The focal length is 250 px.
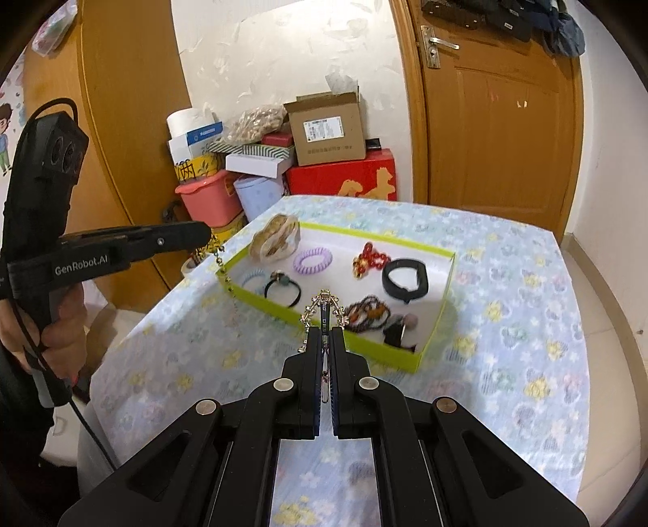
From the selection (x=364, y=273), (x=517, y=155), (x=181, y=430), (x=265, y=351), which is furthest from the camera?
(x=517, y=155)

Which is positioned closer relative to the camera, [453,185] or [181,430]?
[181,430]

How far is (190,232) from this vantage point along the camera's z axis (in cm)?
15.7

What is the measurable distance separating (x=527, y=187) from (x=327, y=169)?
3.007 feet

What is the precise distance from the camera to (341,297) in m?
0.294

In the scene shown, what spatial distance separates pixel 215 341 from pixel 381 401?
0.845ft

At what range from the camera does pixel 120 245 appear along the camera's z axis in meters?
0.100

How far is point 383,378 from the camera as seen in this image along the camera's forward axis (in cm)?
20.7

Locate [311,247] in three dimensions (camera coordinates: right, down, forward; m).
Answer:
(-0.017, -0.039, 0.387)

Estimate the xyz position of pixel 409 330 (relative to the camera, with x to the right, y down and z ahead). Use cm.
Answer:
(8.9, 6.0, 24.0)

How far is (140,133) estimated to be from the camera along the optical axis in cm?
64.4

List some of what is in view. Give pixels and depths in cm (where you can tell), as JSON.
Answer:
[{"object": "rhinestone hair clip", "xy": [324, 307], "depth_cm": 13.6}, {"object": "gold bead chain", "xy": [220, 259]}, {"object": "floral tablecloth", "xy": [526, 283], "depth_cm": 24.5}]

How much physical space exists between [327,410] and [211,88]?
4.088 ft

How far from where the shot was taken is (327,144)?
2.615 ft

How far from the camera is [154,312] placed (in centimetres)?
33.6

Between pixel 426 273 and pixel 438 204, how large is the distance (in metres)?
0.861

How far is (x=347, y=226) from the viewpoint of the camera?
420 mm

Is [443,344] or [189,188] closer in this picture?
[443,344]
